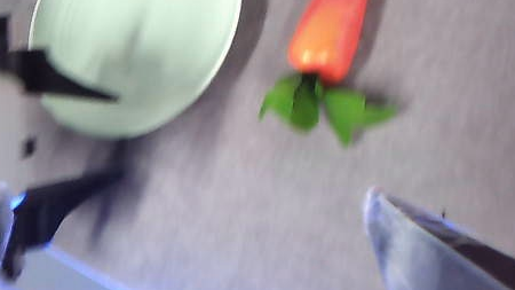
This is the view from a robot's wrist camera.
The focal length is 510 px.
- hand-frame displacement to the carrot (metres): 0.095 right / 0.012 up / 0.219 forward
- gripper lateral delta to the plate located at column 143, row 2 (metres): 0.041 left
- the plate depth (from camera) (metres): 0.441
